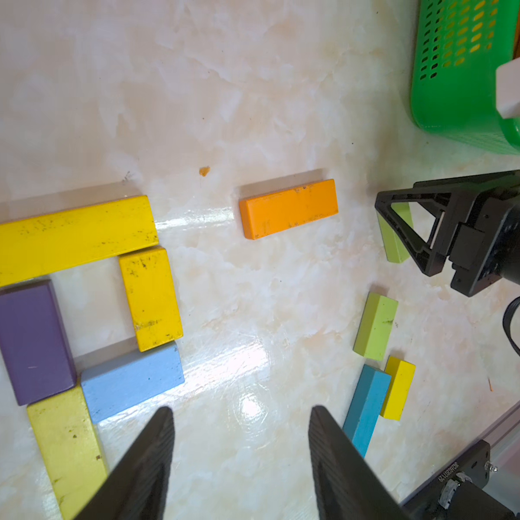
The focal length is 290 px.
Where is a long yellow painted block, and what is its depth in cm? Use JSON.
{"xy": [22, 250], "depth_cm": 15.4}
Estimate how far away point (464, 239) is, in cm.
19.6
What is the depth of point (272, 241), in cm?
24.1
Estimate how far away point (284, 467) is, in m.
0.273
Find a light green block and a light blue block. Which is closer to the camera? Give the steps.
Light green block: pixel (380, 307), depth ~ 28.8 cm
Light blue block: pixel (132, 378), depth ~ 18.7 cm
Comparison: 18.7 < 28.8
Answer: light blue block
